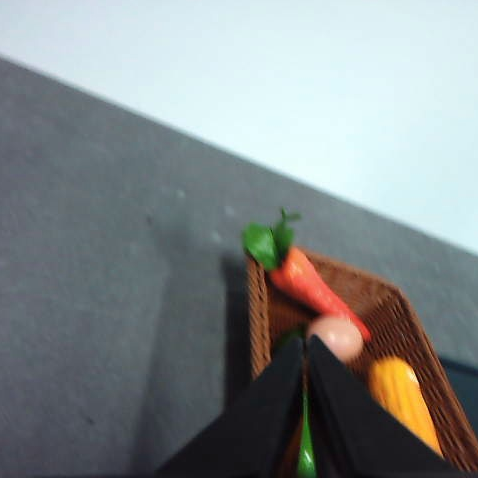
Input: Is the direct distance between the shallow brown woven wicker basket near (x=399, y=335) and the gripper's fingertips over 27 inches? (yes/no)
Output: No.
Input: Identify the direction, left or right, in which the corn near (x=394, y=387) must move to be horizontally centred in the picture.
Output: Left.
